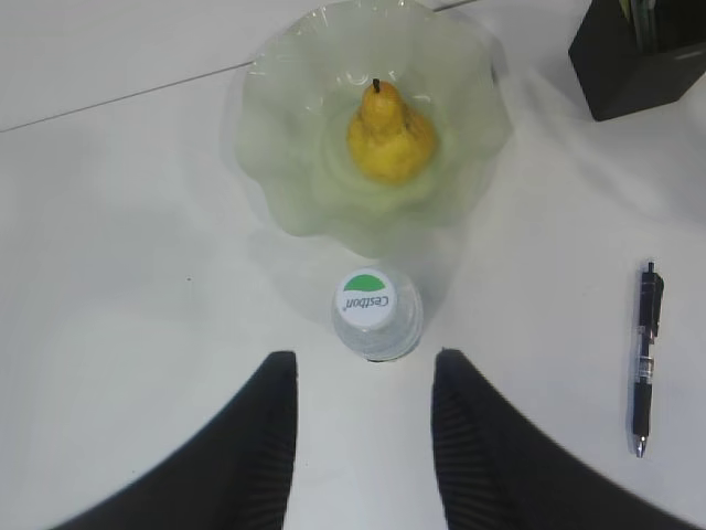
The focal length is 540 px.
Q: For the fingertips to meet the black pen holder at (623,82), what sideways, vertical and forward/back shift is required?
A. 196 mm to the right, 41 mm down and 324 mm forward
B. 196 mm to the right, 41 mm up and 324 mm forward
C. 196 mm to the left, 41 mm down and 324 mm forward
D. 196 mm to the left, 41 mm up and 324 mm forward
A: B
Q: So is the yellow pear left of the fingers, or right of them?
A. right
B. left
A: A
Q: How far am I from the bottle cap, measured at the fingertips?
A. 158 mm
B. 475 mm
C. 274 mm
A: A
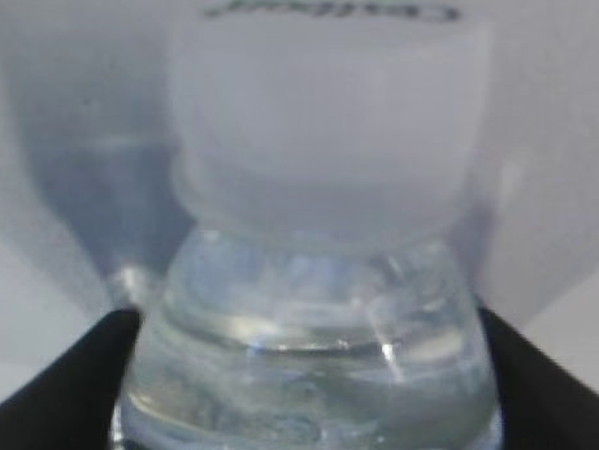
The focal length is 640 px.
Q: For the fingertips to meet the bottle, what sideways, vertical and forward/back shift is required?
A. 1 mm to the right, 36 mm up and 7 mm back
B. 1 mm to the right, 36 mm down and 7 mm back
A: A
